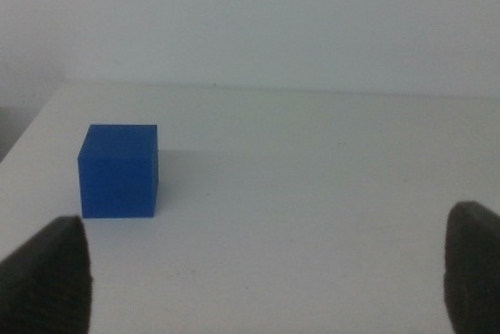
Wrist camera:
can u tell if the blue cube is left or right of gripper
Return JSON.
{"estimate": "left"}

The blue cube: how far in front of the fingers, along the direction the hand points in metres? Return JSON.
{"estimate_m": 0.271}

